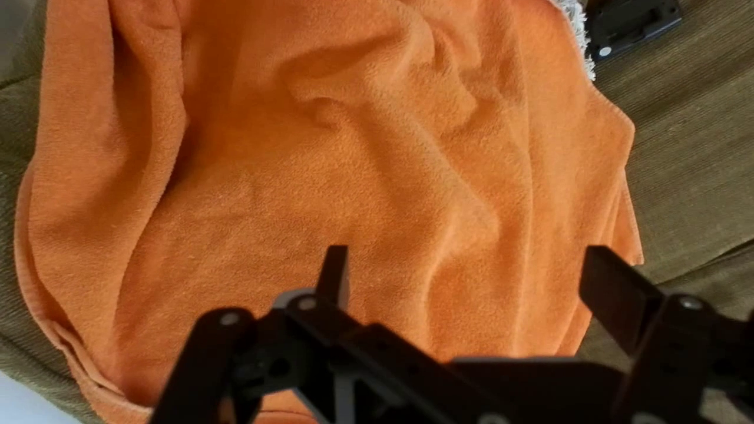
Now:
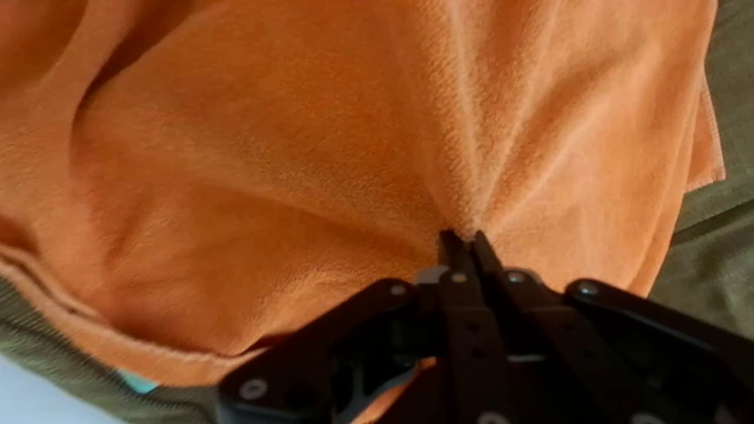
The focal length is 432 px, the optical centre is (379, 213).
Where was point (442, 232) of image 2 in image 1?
moved
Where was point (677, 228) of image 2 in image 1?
hidden
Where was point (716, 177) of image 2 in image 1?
[636, 261]
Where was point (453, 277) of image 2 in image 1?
on the gripper
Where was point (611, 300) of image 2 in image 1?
on the gripper
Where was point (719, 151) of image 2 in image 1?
[638, 242]
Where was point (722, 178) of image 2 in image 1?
[641, 262]
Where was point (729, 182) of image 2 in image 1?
[648, 265]
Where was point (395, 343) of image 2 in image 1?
on the gripper
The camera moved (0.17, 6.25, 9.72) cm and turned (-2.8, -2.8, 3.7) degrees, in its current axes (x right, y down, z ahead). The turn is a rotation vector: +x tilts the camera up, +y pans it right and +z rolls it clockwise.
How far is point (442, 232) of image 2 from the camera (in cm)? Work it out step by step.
In image 1: it moved, so can't triangulate
Depth ≈ 16.7 cm
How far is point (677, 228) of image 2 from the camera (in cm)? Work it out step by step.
In image 1: hidden, so can't triangulate
Depth ≈ 60.8 cm
